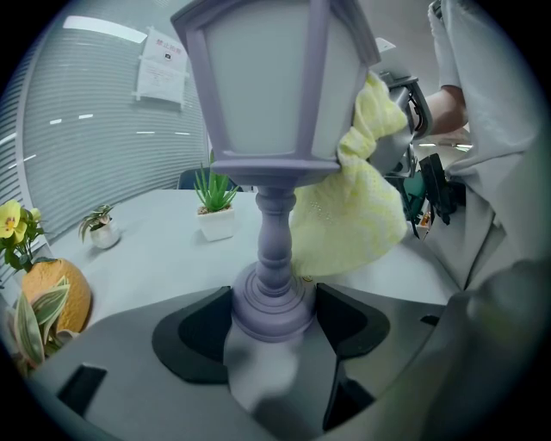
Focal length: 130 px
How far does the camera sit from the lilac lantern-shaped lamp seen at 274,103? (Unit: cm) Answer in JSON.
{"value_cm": 2.6}
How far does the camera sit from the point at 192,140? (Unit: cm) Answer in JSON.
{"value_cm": 73.5}
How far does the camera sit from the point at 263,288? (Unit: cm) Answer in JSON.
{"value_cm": 8.8}
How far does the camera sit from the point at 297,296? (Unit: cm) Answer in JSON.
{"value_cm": 8.9}
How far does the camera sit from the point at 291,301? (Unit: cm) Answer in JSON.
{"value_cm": 8.3}
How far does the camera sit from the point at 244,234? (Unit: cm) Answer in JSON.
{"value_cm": 20.0}
